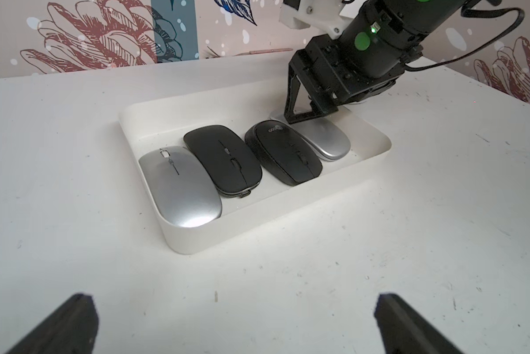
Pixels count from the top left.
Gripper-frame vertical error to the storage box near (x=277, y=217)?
4.2 inches down
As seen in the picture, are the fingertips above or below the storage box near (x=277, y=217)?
Below
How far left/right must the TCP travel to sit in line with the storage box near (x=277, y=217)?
1.5 inches right
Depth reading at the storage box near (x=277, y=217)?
Approximately 11.3 inches
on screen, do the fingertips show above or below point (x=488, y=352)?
Above
